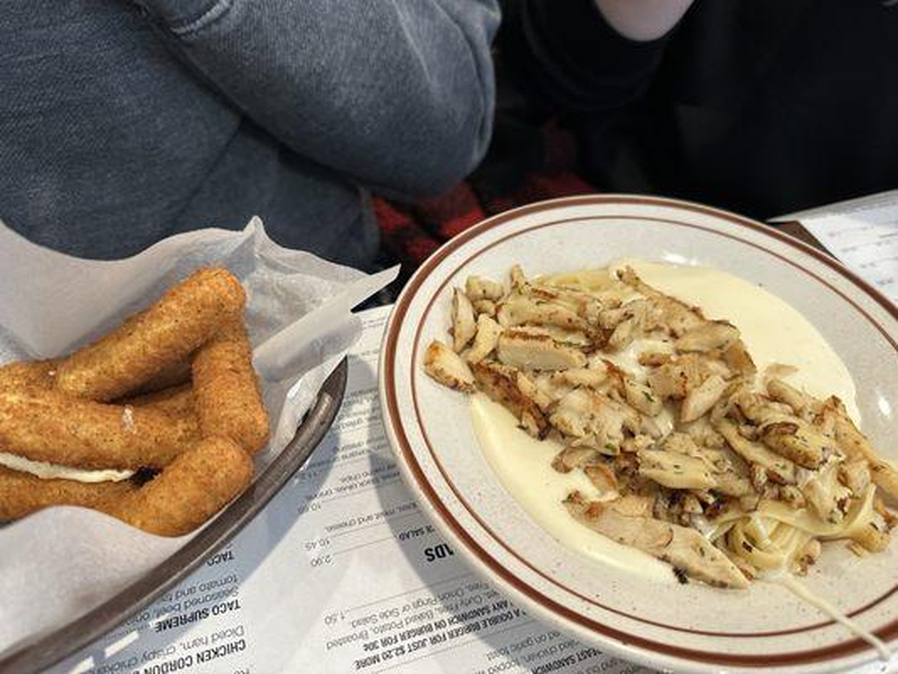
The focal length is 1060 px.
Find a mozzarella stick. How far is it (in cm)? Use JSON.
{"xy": [154, 337], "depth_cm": 38.0}
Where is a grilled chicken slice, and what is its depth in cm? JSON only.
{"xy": [659, 541], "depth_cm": 36.3}
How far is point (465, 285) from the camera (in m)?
0.454
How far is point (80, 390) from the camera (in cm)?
37.8
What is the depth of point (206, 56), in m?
0.401
